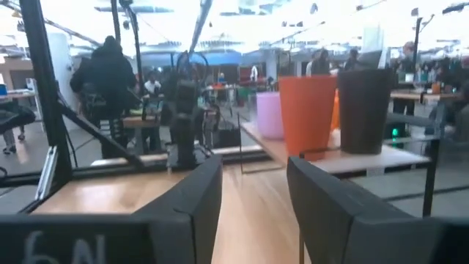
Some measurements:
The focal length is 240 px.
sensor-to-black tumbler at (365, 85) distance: 13 in
